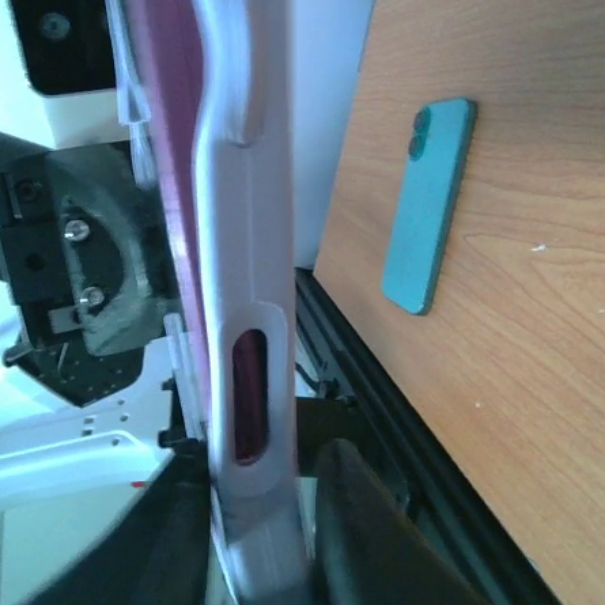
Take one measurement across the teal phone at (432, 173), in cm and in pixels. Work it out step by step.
Real size ≈ 14.6 cm
Endpoints: (402, 306), (449, 99)
Size in the image = √((449 - 402)² + (306 - 99)²) = 212 px
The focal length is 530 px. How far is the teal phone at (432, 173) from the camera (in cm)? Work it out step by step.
Distance = focal length · real size / size in the image = 530 · 14.6 / 212 = 36.5 cm
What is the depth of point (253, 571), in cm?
8.4
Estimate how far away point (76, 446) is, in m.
0.383
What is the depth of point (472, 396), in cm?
30.4
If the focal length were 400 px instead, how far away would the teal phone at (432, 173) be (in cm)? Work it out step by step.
Distance = focal length · real size / size in the image = 400 · 14.6 / 212 = 27.5 cm
